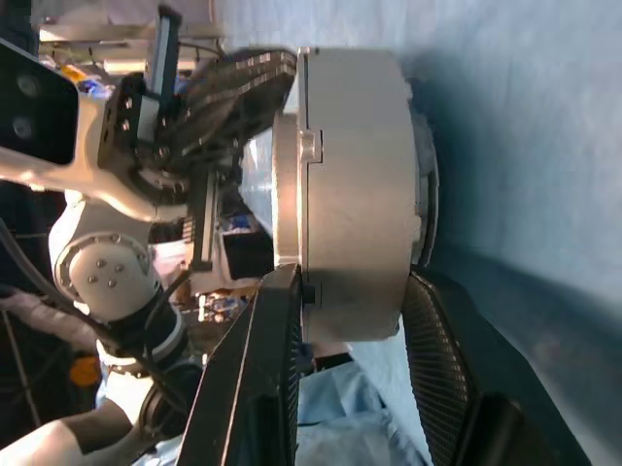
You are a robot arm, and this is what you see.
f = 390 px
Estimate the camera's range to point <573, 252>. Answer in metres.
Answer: 0.081
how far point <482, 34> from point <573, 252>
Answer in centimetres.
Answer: 5.9
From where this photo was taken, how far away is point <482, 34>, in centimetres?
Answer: 9.8
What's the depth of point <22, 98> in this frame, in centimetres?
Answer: 14.8
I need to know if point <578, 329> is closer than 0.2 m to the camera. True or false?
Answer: True.
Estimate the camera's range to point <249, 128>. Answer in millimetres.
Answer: 138
